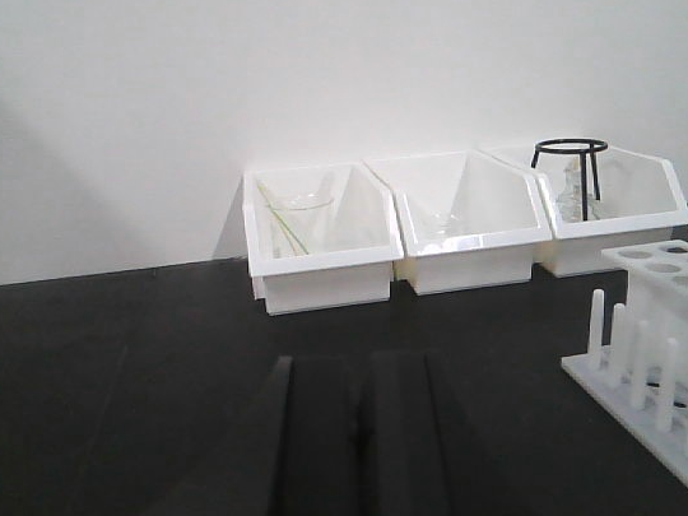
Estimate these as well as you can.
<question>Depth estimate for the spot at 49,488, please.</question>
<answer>The depth is 42.9 centimetres.</answer>
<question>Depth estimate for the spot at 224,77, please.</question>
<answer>The depth is 77.6 centimetres.</answer>
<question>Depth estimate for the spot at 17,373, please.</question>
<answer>The depth is 58.0 centimetres.</answer>
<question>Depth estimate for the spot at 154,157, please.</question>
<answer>The depth is 79.5 centimetres.</answer>
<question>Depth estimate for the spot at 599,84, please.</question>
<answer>The depth is 85.5 centimetres.</answer>
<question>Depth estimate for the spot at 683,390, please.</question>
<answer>The depth is 42.0 centimetres.</answer>
